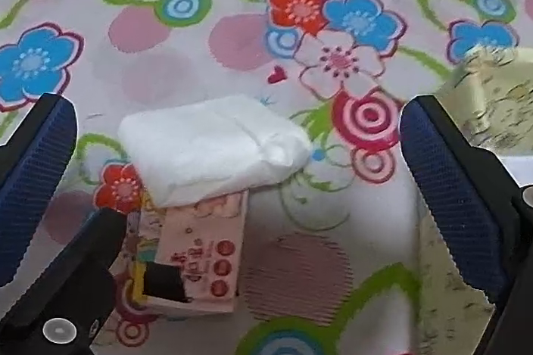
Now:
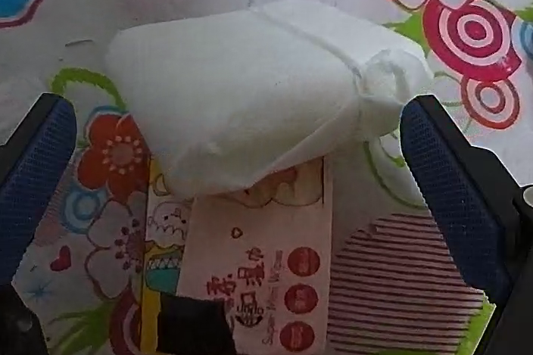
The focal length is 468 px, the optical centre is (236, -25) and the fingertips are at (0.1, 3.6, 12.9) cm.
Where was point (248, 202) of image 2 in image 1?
[196, 214]
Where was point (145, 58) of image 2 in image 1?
[140, 133]
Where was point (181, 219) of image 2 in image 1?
[159, 224]
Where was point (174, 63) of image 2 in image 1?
[156, 136]
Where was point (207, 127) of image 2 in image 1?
[173, 172]
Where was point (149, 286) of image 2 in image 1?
[139, 261]
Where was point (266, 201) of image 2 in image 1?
[207, 214]
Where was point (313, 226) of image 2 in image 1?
[232, 229]
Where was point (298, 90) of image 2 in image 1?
[224, 154]
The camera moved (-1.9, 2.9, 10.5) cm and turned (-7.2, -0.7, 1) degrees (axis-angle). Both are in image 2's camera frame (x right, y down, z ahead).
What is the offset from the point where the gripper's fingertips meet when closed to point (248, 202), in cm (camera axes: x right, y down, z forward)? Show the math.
In image 1: (196, 214)
Lens distortion: too large to triangulate
Depth by eye ~ 12.0 cm
Right of the camera ~ 0.3 cm
Down from the camera ~ 6.4 cm
Offset = (right, down, depth) - fingertips = (0.3, 6.4, 12.0) - (0.1, 3.6, 12.9) = (0.2, 2.8, -0.9) cm
Would closing now pinch that exact spot? no
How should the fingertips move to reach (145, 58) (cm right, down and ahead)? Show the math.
In image 1: (140, 133)
Lens distortion: too large to triangulate
Depth by eye ~ 14.5 cm
Right of the camera = (x - centre x) * depth / focal length = (145 - 236) * 14.5 / 468 = -2.8 cm
Down from the camera = (y - centre y) * depth / focal length = (58 - (-25)) * 14.5 / 468 = 2.6 cm
Offset = (right, down, depth) - fingertips = (-2.8, 2.6, 14.5) - (0.1, 3.6, 12.9) = (-2.9, -1.0, 1.6) cm
Would closing now pinch that exact spot? no
